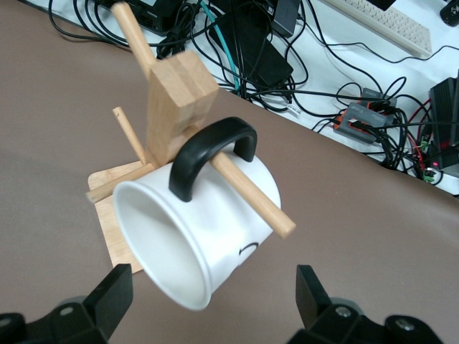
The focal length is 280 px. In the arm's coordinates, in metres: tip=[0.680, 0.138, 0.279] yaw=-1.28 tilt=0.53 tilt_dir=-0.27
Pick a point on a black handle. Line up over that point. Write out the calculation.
Black handle: pixel (217, 135)
Going straight down, the gripper lands at: (214, 280)
Offset right in the picture ≈ -0.009 m
Offset up in the picture ≈ 0.072 m
Picture right, in the arm's axes = (cos(yaw), sin(yaw)) = (cos(-1.28), sin(-1.28)) = (0.287, -0.958)
Picture up, in the arm's axes = (-sin(yaw), cos(yaw)) = (0.958, 0.287)
Move = offset right × picture right + offset up × picture up = -0.009 × (0.287, -0.958) + 0.072 × (0.958, 0.287) = (0.066, 0.029) m
New position = tip + move = (0.680, 0.138) + (0.066, 0.029) = (0.746, 0.167) m
Distance to move = √(0.066² + 0.029²) = 0.072 m
Lined up already (within 0.02 m)? 0.072 ≥ 0.02, so no
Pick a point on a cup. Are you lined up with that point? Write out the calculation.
Cup: pixel (182, 254)
Going straight down, the gripper lands at: (214, 280)
Offset right in the picture ≈ -0.013 m
Offset up in the picture ≈ 0.019 m
Picture right, in the arm's axes = (cos(yaw), sin(yaw)) = (cos(-1.28), sin(-1.28)) = (0.287, -0.958)
Picture up, in the arm's axes = (-sin(yaw), cos(yaw)) = (0.958, 0.287)
Move = offset right × picture right + offset up × picture up = -0.013 × (0.287, -0.958) + 0.019 × (0.958, 0.287) = (0.014, 0.018) m
New position = tip + move = (0.680, 0.138) + (0.014, 0.018) = (0.694, 0.156) m
Distance to move = √(0.014² + 0.018²) = 0.023 m
Lined up (within 0.02 m)? 0.023 ≥ 0.02, so no
